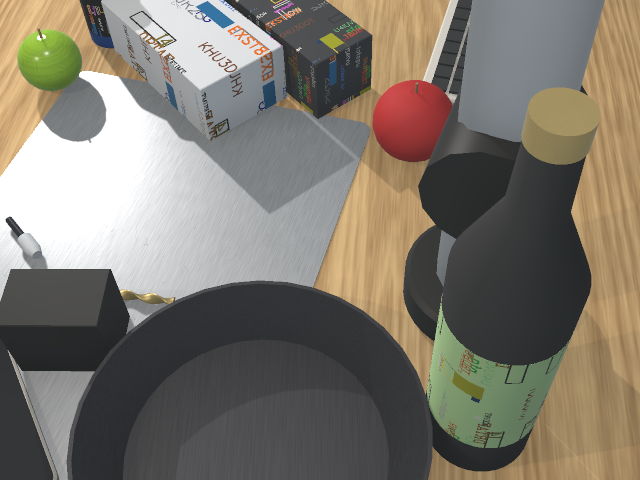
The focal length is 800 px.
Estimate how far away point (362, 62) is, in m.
0.756
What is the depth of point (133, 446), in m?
0.564
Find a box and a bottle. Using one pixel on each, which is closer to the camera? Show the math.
Box: pixel (200, 58), depth ≈ 73.0 cm
Bottle: pixel (513, 293), depth ≈ 39.5 cm
Depths: 39.5 < 73.0
Closer to the camera: bottle
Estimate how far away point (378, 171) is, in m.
0.726
